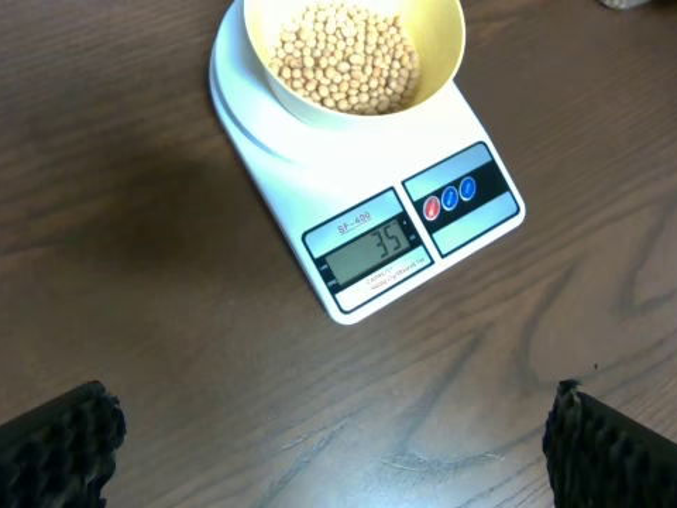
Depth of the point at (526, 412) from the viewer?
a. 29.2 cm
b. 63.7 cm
a.
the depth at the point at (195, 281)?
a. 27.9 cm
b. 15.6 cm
a.
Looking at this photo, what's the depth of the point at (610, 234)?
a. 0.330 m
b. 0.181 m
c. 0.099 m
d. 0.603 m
a.
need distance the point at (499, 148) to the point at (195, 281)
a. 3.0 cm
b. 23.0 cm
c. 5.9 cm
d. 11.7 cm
b.
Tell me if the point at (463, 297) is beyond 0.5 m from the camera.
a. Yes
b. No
b.
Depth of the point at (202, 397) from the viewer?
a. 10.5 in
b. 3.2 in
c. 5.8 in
a.
